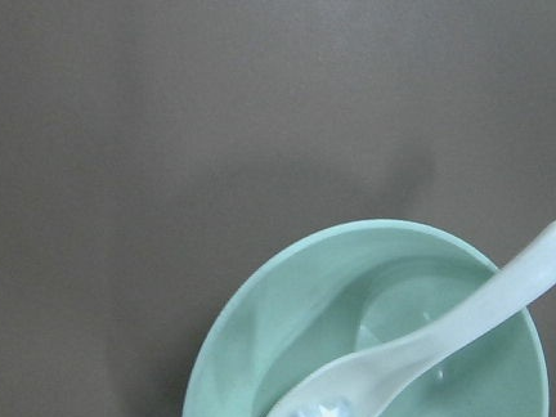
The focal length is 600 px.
* **camera range to point (393,415) (metres):** 0.241
* **distance camera to point (238,182) (metres):** 0.252
* **point (447,263) depth from viewpoint (metres):** 0.221
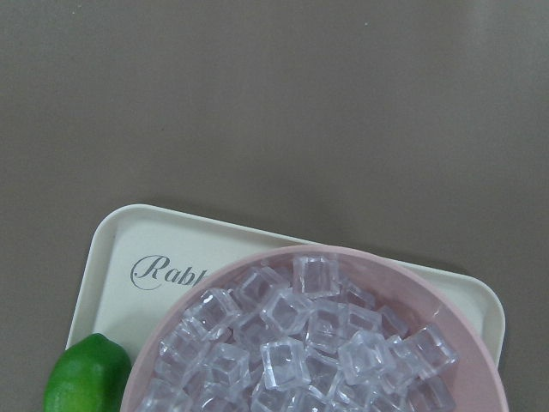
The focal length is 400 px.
* **camera range to point (172,346) (metres):** 0.220
* **distance camera to point (105,24) (metres):** 0.313
* **point (33,124) depth from viewpoint (metres):** 0.309
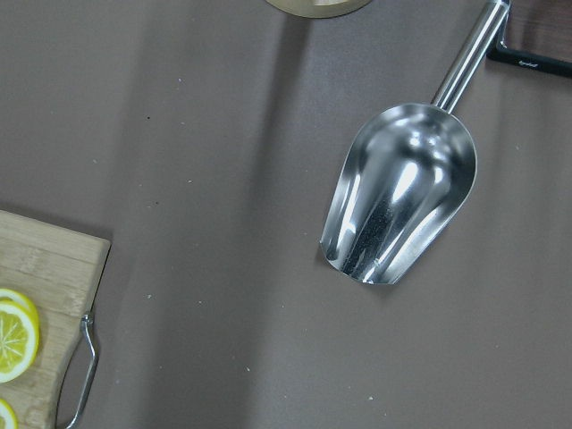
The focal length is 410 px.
* **camera range to point (137,390) (metres):** 0.343
* **distance camera to point (557,382) (metres):** 0.342
* **point (66,139) depth from viewpoint (metres):** 0.365
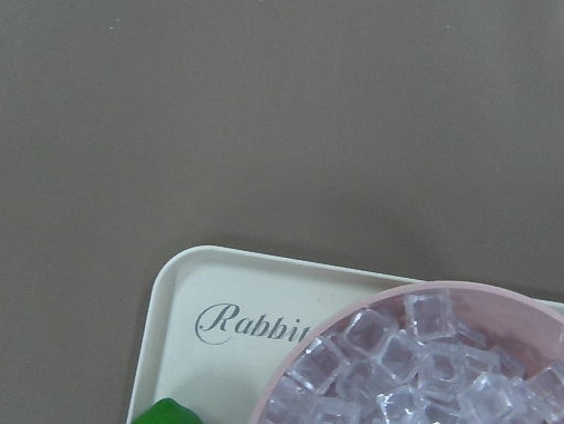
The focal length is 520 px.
* **camera range to point (281,211) (metres):** 0.346
* **distance camera to point (119,181) (metres):** 0.345
* **point (114,15) depth from viewpoint (metres):** 0.356
